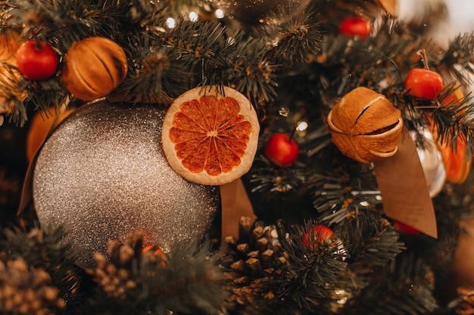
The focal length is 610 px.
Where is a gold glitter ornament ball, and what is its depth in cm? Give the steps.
Location: (116, 181)
Opposite edges: (42, 151), (211, 220)
Size in pixels = sqrt((211 - 42)^2 + (220 - 151)^2) = 183 px
Physical size ≈ 14.5 cm
Distance from the camera = focal length * physical size / size in pixels = 610 * 14.5 / 183 = 48.3 cm
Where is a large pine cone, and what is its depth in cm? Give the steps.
Location: (251, 262)
Opposite edges: (243, 304), (259, 222)
Size in pixels = sqrt((259 - 243)^2 + (304 - 222)^2) = 84 px
Physical size ≈ 6.9 cm
Distance from the camera = focal length * physical size / size in pixels = 610 * 6.9 / 84 = 50.1 cm
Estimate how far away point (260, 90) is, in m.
0.49
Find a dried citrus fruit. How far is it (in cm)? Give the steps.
Location: (210, 135)
Opposite edges: (198, 183), (223, 87)
Size in pixels = sqrt((223 - 198)^2 + (183 - 87)^2) = 99 px
Physical size ≈ 8.0 cm
Distance from the camera = focal length * physical size / size in pixels = 610 * 8.0 / 99 = 49.3 cm
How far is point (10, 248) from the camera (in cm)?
43.8
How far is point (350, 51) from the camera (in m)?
0.54
